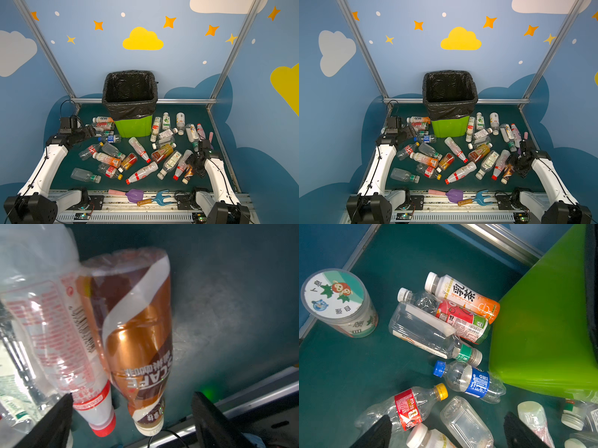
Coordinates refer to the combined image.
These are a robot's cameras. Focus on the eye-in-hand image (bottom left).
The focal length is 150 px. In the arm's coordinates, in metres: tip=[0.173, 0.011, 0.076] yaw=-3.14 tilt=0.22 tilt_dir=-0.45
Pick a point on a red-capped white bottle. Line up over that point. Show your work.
Red-capped white bottle: pixel (52, 313)
Where the gripper would land: (129, 389)
Offset right in the image ≈ -0.049 m
Offset up in the image ≈ 0.048 m
Image right, in the arm's axes = (cos(yaw), sin(yaw)) = (cos(-3.14), sin(-3.14)) = (-1.000, -0.002)
Image up, in the arm's axes = (-sin(yaw), cos(yaw)) = (0.002, -1.000)
Move = offset right · image right + offset up · image up = -0.049 · (-1.000, -0.002) + 0.048 · (0.002, -1.000) = (0.049, -0.048) m
New position = tip + move = (0.173, 0.011) + (0.049, -0.048) = (0.222, -0.037) m
Length of the move = √(0.049² + (-0.048)²) = 0.069 m
Lined up already (within 0.02 m)? 0.069 ≥ 0.02, so no
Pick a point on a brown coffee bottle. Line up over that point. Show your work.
Brown coffee bottle: pixel (140, 336)
Where the gripper would land: (129, 389)
Offset right in the image ≈ 0.006 m
Offset up in the image ≈ 0.041 m
Image right, in the arm's axes = (cos(yaw), sin(yaw)) = (cos(-3.14), sin(-3.14)) = (-1.000, -0.002)
Image up, in the arm's axes = (-sin(yaw), cos(yaw)) = (0.002, -1.000)
Move = offset right · image right + offset up · image up = 0.006 · (-1.000, -0.002) + 0.041 · (0.002, -1.000) = (-0.006, -0.041) m
New position = tip + move = (0.173, 0.011) + (-0.006, -0.041) = (0.167, -0.030) m
Length of the move = √((-0.006)² + (-0.041)²) = 0.041 m
Lined up already (within 0.02 m)? 0.041 ≥ 0.02, so no
